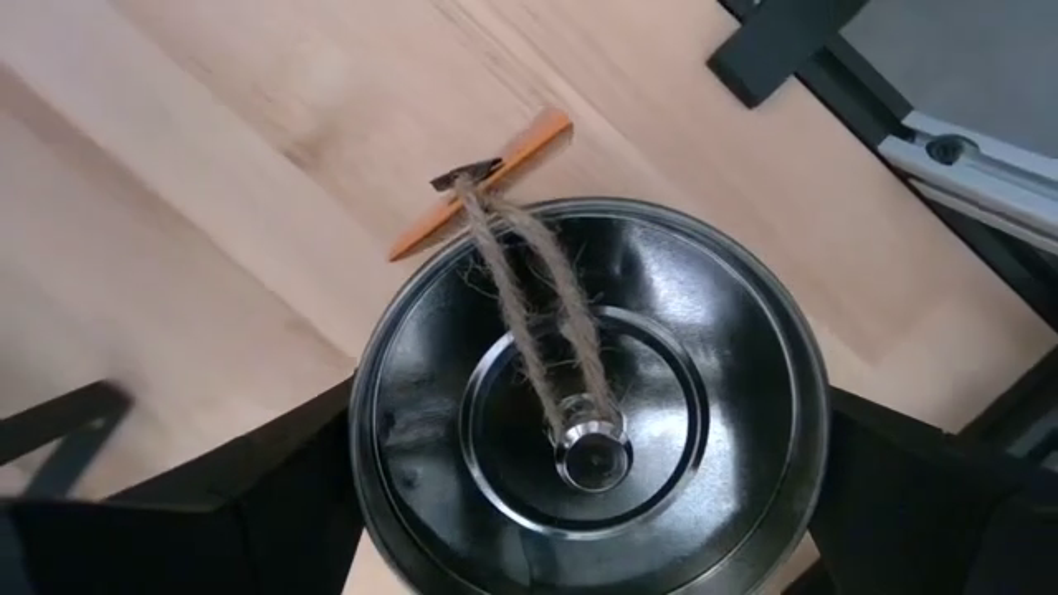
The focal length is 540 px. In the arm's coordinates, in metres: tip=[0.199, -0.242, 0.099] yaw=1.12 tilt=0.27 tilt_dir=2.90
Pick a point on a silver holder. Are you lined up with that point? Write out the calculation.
Silver holder: at (587, 410)
Going straight down, the gripper lands at: (582, 395)
Error right in the picture ≈ 0.000 m
Error up in the picture ≈ 0.004 m
Picture right, in the arm's axes = (cos(yaw), sin(yaw)) = (cos(1.12), sin(1.12)) = (0.436, 0.900)
Picture up, in the arm's axes = (-sin(yaw), cos(yaw)) = (-0.900, 0.436)
Move = error right * picture right + error up * picture up = 0.000 * (0.436, 0.900) + 0.004 * (-0.900, 0.436) = (-0.004, 0.002) m
Target = tip + move = (0.199, -0.242) + (-0.004, 0.002) = (0.195, -0.240) m
Distance to move = sqrt((-0.004)^2 + 0.002^2) = 0.004 m
Lined up (within 0.02 m)? 0.004 < 0.02, so yes
